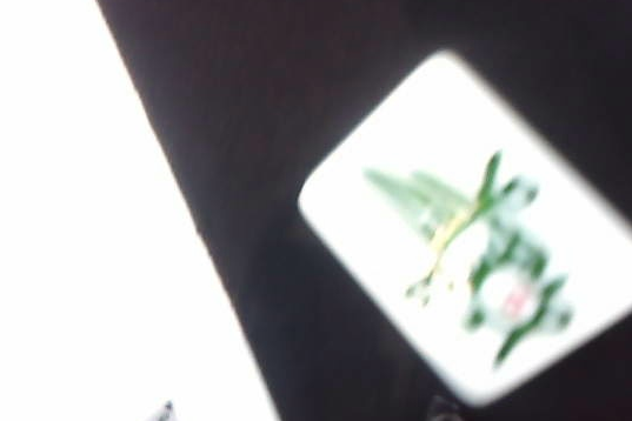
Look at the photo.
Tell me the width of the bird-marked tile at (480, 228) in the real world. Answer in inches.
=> Approximately 1.6 in.
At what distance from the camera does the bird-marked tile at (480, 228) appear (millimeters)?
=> Approximately 72 mm.
